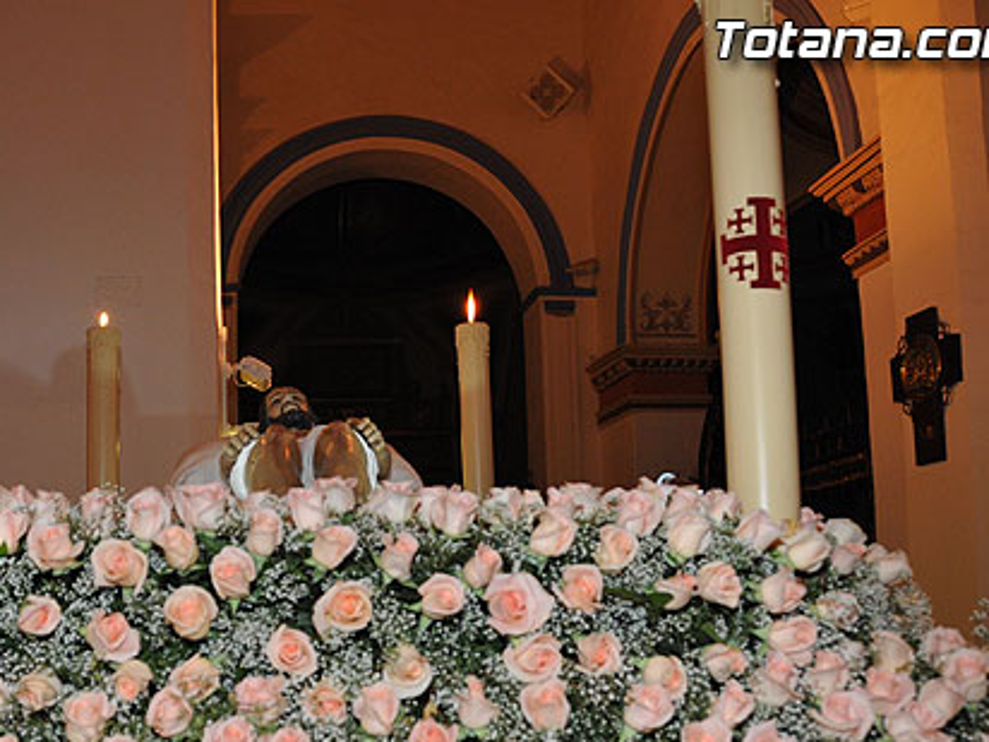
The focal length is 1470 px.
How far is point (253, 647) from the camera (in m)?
2.012
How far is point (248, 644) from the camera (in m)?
2.011
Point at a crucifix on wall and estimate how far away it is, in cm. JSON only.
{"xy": [927, 380], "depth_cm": 449.1}
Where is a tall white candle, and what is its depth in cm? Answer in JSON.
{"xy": [476, 402], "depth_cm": 252.2}
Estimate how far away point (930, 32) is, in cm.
440.9
